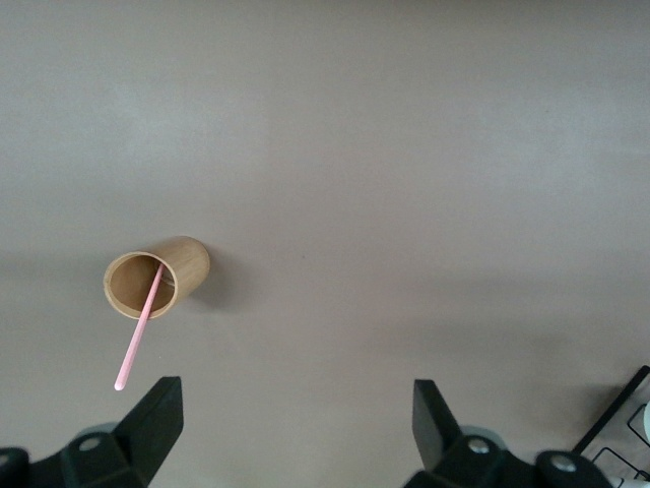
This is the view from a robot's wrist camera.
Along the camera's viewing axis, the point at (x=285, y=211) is 54.4 cm out.
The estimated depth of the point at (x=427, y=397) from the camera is 13.2 cm.
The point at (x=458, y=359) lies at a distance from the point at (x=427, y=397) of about 49.1 cm.
